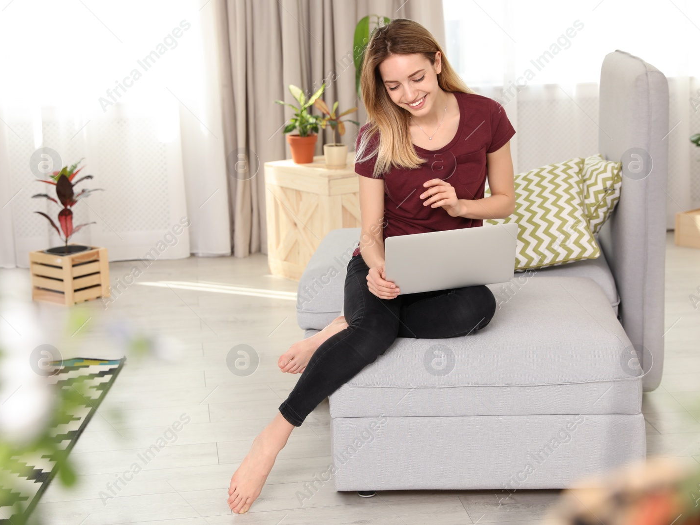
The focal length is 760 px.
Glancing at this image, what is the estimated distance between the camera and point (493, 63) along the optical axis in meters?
3.91

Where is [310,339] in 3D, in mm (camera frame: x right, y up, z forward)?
(-99, -192, 1875)

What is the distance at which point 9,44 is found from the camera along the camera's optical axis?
3.55 meters

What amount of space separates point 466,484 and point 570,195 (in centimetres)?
89

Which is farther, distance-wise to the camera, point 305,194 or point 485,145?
point 305,194

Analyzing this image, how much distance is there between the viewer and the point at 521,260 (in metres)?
2.10

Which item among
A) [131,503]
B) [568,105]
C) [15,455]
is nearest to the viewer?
[15,455]

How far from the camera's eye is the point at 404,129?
1.84 meters

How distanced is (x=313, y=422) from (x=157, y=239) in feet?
6.96

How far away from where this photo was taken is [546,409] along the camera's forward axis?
163 cm

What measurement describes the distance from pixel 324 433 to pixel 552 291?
701 mm

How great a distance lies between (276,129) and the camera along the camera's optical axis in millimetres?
3738

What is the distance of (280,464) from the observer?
1860mm

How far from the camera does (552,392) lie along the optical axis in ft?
5.34

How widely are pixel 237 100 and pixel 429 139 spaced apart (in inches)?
81.0

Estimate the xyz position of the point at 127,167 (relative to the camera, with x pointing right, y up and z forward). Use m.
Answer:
(-1.12, 0.48, 3.81)

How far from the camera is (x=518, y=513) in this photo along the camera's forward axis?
1.62 m

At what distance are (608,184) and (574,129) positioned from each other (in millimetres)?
2055

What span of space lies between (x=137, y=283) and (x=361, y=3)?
1720mm

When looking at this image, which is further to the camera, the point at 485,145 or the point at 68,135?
the point at 68,135

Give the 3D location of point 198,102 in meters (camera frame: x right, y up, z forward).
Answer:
(-0.75, 0.80, 3.76)

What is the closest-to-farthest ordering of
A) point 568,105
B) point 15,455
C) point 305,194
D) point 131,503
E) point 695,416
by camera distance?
1. point 695,416
2. point 15,455
3. point 131,503
4. point 305,194
5. point 568,105

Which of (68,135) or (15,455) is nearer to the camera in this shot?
(15,455)
